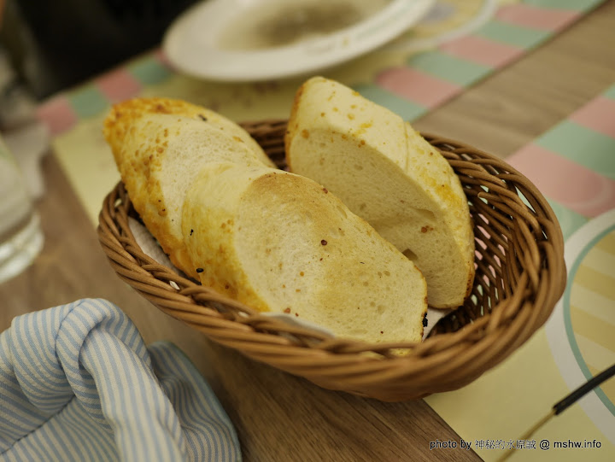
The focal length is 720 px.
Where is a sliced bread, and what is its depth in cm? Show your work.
Position in the image: (300, 254)
Opposite edges: (187, 195), (423, 318)
Size in pixels = √((423 - 187)² + (318 - 195)²) = 266 px
Real size ≈ 12.9 cm
Depth = focal length × real size / size in pixels = 720 × 12.9 / 266 = 34.9 cm
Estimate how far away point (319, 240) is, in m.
0.350
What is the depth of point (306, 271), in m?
0.345
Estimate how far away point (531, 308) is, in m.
0.298
